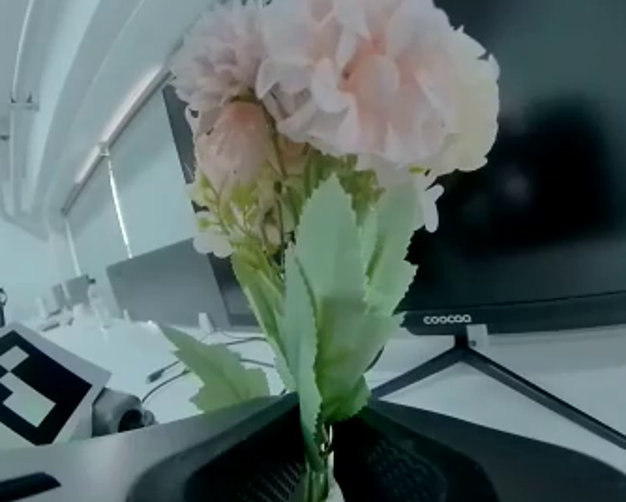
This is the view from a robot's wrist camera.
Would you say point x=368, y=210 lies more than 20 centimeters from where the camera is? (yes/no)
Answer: No.
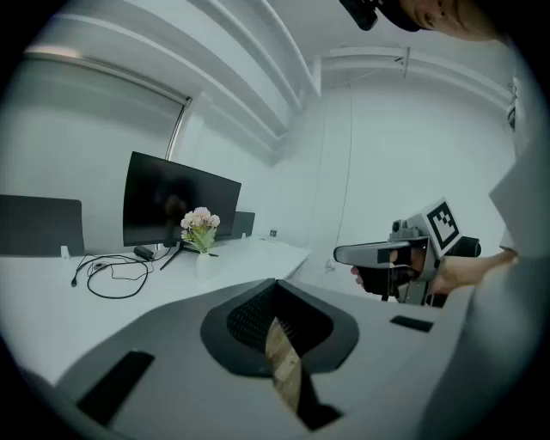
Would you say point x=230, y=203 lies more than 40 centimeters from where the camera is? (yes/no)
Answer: Yes.
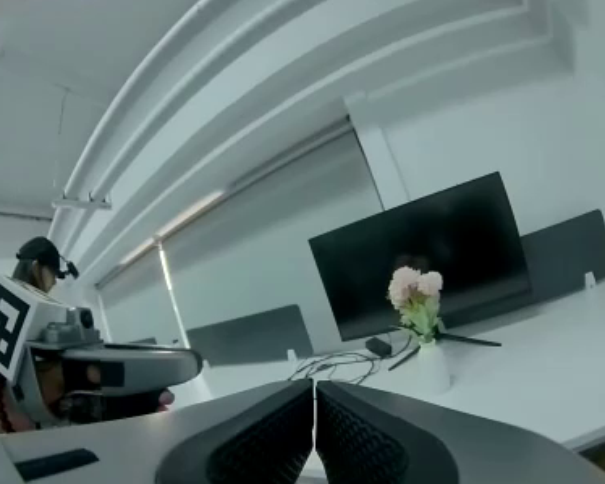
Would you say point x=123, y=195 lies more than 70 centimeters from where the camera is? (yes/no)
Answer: Yes.
